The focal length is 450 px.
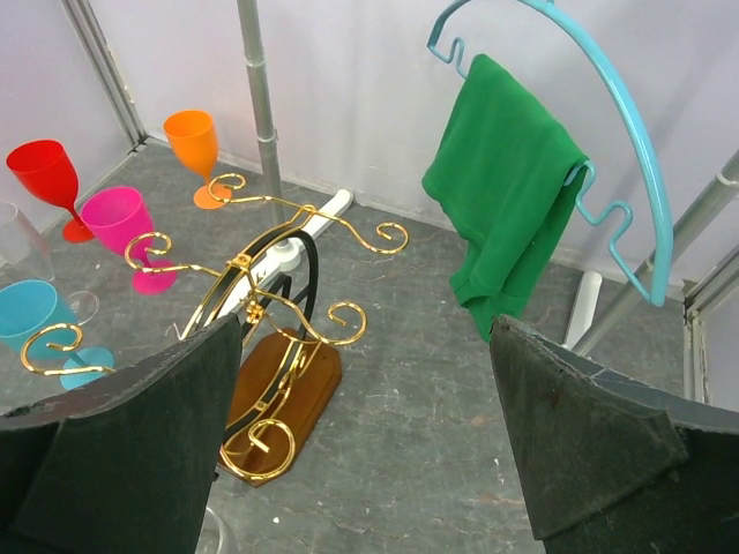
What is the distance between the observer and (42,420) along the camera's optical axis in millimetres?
66

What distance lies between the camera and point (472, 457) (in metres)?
0.59

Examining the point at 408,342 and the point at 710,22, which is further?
the point at 408,342

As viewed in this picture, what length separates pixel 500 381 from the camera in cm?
14.0

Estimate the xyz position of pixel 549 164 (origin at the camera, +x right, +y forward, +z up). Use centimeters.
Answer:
(14.9, 37.3, 9.5)

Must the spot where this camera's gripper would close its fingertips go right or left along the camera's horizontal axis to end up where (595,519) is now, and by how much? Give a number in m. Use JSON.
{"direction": "right", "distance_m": 0.044}

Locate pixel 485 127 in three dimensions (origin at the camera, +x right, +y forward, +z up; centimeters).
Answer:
(11.7, 45.2, 15.2)

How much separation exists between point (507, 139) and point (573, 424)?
0.38 metres

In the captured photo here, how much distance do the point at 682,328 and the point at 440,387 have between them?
0.41m

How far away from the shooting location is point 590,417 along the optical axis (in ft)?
0.27

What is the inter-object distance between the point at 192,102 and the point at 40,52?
0.851 ft

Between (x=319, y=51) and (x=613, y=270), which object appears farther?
(x=613, y=270)

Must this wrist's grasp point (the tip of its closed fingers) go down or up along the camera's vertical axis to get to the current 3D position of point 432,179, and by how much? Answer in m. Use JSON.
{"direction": "up", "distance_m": 0.139}

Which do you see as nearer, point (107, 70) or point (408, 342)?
point (408, 342)

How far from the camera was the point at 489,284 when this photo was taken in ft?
1.61

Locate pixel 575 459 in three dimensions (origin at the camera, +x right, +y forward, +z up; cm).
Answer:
(4.1, 8.9, -3.6)

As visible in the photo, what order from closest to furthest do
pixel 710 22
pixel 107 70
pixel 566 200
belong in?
pixel 566 200, pixel 710 22, pixel 107 70

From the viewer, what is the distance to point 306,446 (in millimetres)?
595

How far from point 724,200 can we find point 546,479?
39.9 cm

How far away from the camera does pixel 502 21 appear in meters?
0.56

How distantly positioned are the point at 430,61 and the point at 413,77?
0.114 ft

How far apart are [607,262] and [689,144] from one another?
0.769ft

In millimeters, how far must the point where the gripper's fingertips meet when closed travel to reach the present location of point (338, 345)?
542

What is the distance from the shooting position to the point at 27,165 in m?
0.72

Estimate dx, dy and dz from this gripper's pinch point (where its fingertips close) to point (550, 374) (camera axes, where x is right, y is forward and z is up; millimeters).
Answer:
(43, -48, -5)

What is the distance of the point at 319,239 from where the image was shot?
32.38 inches

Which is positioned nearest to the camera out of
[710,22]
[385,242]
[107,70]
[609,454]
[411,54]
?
[609,454]
